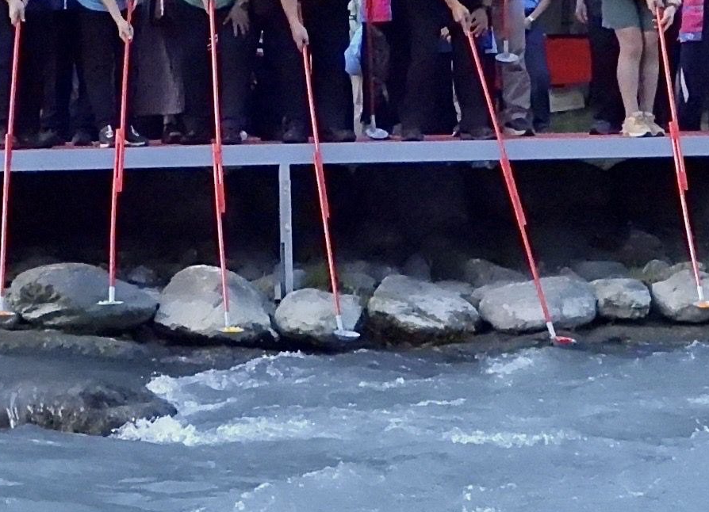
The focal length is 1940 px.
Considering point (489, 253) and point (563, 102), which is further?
point (563, 102)

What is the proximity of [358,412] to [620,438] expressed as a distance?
1.18 meters

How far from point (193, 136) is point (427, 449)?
10.6 ft

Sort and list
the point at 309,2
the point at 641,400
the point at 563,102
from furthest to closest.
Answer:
the point at 563,102, the point at 309,2, the point at 641,400

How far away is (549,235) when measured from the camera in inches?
450

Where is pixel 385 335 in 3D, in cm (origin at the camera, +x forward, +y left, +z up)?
(995, -16, -40)

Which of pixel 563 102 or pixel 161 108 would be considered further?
pixel 563 102

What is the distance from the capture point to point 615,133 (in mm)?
11100

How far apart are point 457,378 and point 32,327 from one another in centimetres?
219

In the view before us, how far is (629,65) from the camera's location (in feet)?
35.6

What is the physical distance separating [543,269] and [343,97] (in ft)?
5.01

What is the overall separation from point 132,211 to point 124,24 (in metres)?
1.42

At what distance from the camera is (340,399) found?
8847 millimetres

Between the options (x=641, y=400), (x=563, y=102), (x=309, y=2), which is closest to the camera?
(x=641, y=400)

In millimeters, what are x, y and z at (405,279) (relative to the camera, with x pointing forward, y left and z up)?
(10381, -272, -123)

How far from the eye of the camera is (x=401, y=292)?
1013 centimetres

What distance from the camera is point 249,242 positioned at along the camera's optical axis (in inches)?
443

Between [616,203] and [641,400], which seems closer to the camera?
[641,400]

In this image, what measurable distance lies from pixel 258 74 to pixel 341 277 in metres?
1.23

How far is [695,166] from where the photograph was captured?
11545 millimetres

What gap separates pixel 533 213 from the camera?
37.9ft

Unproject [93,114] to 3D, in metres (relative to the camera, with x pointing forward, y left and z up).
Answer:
(10.57, 1.42, 0.77)

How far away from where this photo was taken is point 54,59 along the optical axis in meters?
10.6
